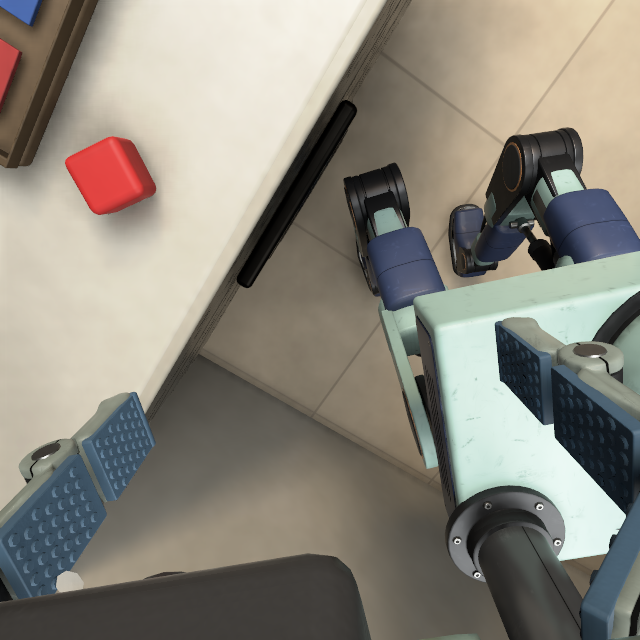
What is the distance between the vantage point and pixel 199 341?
31.16 inches

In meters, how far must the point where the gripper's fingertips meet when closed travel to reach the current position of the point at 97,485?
0.082

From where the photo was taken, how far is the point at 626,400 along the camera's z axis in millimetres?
102

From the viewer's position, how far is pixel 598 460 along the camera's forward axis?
4.22 inches

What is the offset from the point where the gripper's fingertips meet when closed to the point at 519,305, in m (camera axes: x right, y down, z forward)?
(0.135, -0.035, 0.123)

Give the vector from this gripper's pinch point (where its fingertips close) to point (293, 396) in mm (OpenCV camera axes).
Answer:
(-79, 206, 1157)

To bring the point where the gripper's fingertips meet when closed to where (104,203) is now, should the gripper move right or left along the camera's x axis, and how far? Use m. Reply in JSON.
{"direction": "left", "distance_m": 0.175}

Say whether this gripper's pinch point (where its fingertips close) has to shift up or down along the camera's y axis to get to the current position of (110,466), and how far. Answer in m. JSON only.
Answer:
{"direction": "down", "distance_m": 0.024}

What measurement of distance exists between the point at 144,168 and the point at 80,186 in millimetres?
53

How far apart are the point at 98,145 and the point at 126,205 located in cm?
5.1

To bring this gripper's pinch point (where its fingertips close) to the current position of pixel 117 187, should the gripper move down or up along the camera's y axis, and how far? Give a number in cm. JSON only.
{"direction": "up", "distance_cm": 13.2}

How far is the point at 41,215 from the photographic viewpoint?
1.316 ft

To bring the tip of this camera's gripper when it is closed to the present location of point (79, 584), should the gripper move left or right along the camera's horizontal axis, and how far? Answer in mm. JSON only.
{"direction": "left", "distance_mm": 18}

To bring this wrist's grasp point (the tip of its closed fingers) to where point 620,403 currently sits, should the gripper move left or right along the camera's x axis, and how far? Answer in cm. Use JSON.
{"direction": "right", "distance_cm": 7.1}

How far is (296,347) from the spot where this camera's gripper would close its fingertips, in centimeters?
111.1

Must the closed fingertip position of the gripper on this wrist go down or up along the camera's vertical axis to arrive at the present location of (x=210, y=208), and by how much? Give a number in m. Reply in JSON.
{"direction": "up", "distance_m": 0.126}

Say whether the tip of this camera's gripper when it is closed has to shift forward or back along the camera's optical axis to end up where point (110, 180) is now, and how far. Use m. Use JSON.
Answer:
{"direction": "forward", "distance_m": 0.182}

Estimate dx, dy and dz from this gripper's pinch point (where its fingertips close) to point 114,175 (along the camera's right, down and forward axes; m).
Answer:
(-0.163, -0.141, 0.181)

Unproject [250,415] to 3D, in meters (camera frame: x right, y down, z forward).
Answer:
(-0.185, 0.254, 1.168)
